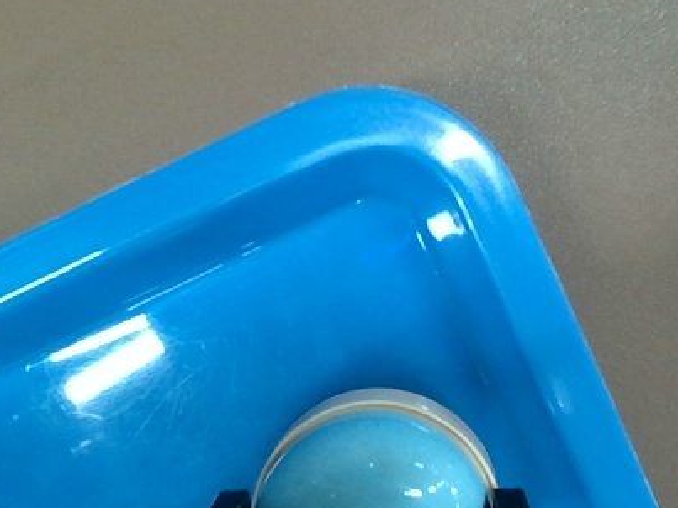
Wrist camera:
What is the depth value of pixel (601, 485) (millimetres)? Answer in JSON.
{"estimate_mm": 145}
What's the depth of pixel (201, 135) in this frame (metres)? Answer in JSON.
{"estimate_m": 0.184}
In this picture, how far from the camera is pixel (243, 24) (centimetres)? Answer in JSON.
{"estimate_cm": 18.1}
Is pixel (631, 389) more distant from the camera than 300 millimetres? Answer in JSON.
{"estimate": false}
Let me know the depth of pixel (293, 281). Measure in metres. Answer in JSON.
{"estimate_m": 0.179}
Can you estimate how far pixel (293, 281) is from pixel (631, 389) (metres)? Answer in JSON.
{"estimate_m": 0.099}
